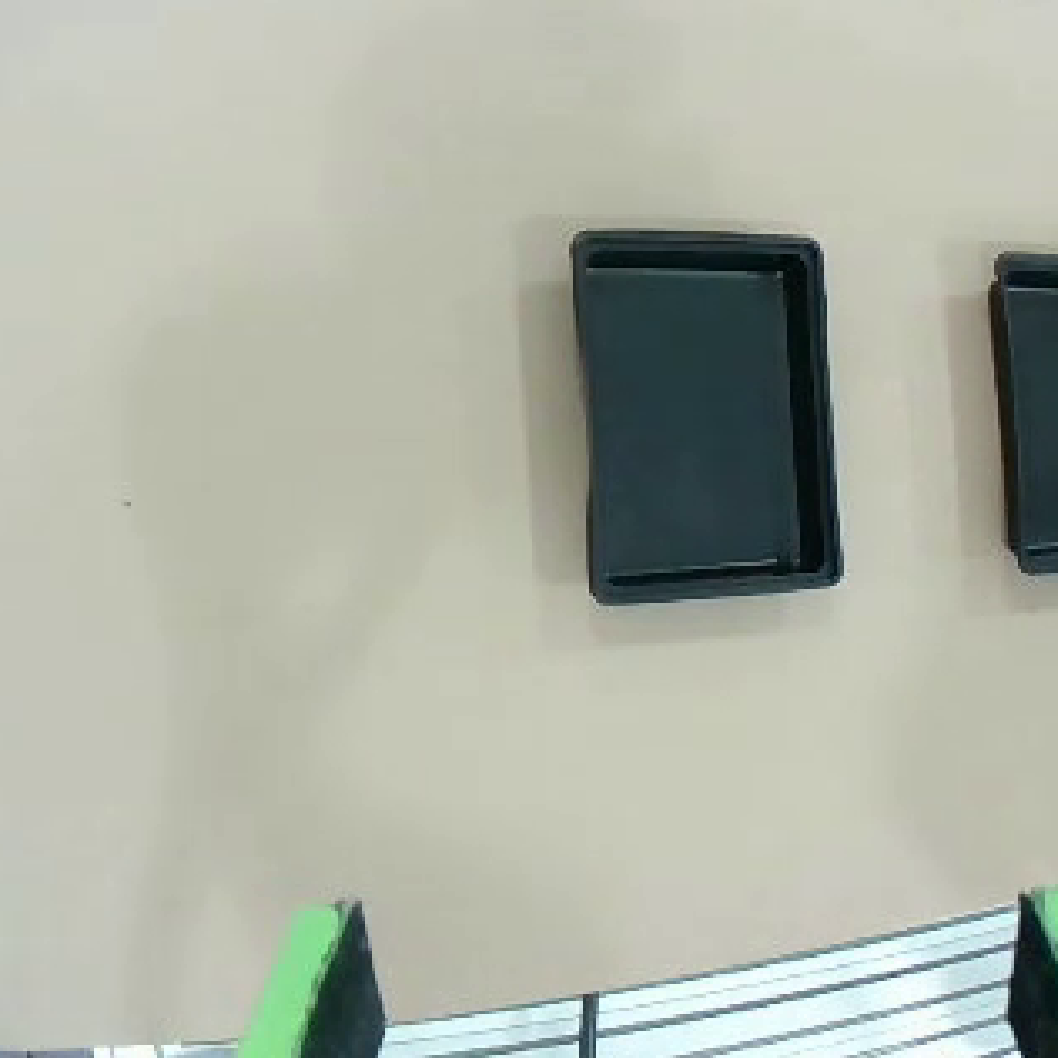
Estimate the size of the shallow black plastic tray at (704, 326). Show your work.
Actual span ≈ 18.9 cm
Opposite edges: (696, 236), (717, 593)
Apparent span = √((717 − 696)² + (593 − 236)²) = 358 px
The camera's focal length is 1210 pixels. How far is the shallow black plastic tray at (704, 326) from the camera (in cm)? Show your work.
Distance from the camera = focal length × actual span ÷ apparent span = 1210 × 18.9 ÷ 358 = 63.9 cm
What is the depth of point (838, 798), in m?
0.673
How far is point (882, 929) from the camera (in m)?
0.682
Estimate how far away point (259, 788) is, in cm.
56.5
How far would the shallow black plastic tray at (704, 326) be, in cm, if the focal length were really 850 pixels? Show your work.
Distance from the camera = focal length × actual span ÷ apparent span = 850 × 18.9 ÷ 358 = 44.9 cm
